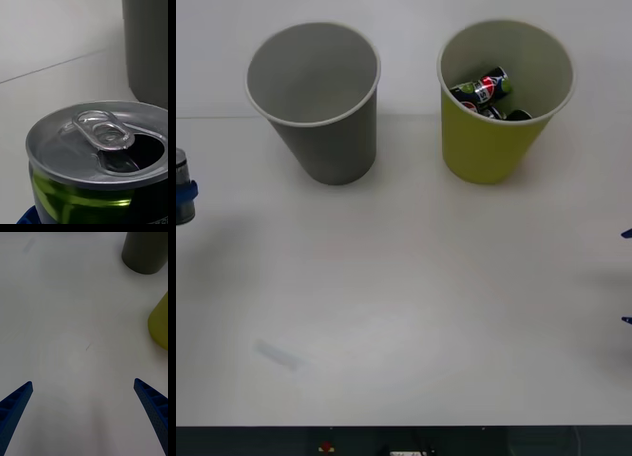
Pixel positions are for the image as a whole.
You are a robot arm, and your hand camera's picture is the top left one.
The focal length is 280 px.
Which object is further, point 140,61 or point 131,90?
point 131,90

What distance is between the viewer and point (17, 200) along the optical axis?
1.068 ft

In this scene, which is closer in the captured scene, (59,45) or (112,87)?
(112,87)

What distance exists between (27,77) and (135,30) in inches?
7.62

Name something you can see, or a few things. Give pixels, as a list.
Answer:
- can (110,181)

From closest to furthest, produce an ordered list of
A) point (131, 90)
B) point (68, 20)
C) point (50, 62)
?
point (131, 90) → point (50, 62) → point (68, 20)

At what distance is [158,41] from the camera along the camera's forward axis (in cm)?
25.9

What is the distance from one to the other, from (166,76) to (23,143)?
0.637 feet

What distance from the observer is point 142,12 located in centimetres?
25.1

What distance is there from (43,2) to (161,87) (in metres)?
0.295

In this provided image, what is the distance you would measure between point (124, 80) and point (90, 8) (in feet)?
0.547

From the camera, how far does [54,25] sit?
1.541 ft

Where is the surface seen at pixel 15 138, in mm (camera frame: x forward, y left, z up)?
(367, 86, -33)

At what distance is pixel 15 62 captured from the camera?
0.434 metres

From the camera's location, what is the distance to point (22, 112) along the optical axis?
0.387 m

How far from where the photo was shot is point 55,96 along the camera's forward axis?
39.6 centimetres

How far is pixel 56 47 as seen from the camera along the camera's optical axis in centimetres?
44.5

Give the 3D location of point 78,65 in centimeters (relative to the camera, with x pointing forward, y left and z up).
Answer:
(42.2, 0.7, 7.0)
